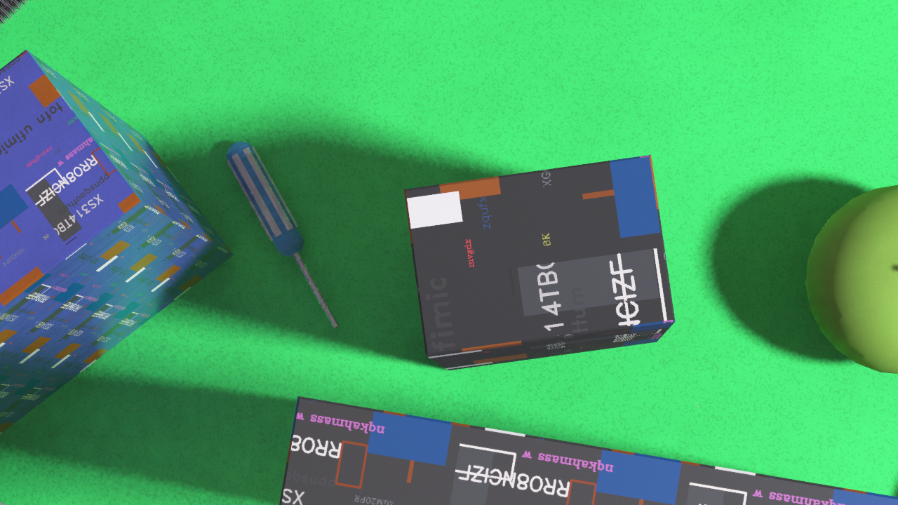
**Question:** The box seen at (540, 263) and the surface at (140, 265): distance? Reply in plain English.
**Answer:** My estimate is 16.8 centimetres.

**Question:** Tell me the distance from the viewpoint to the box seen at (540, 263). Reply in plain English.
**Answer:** It's roughly 81.0 centimetres from the lens.

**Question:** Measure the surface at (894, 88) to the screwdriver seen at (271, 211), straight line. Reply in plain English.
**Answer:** Roughly 28.9 centimetres in a straight line.

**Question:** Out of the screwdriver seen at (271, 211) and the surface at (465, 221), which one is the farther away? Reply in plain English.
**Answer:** The screwdriver seen at (271, 211) is further away.

